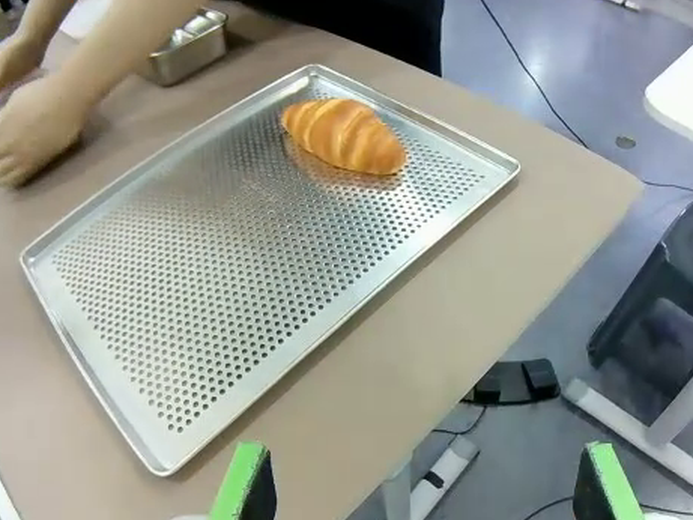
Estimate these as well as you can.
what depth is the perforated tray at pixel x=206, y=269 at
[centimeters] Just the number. 43.4
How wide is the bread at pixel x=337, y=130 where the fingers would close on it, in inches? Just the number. 2.6
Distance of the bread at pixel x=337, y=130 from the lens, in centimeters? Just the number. 47.8
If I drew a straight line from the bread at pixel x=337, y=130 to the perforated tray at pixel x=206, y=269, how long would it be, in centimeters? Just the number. 17.3
